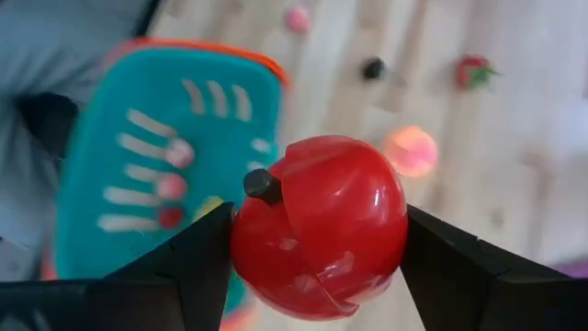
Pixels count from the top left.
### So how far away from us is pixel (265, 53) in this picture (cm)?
It's roughly 35.3 cm from the lens.

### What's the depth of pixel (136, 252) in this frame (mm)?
Around 275 mm.

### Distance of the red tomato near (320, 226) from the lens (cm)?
8.0 cm, roughly.

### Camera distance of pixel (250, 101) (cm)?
I'd say 30.8 cm.

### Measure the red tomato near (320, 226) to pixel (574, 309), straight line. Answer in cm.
About 5.0 cm.

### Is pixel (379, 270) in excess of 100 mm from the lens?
No.

